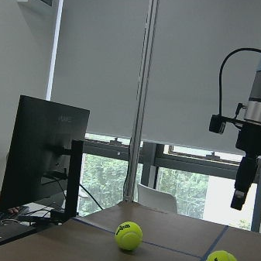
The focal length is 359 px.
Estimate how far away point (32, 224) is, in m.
1.170
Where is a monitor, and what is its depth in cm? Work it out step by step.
Pixel: (40, 152)
Opposite edges: (38, 200), (52, 102)
Span in the image = sqrt((52 - 38)**2 + (200 - 102)**2) = 99 px
True span ~ 31.3 cm
Depth = focal length * true span / span in the image = 359 * 31.3 / 99 = 113.5 cm
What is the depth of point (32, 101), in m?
1.001
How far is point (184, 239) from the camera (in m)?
1.024
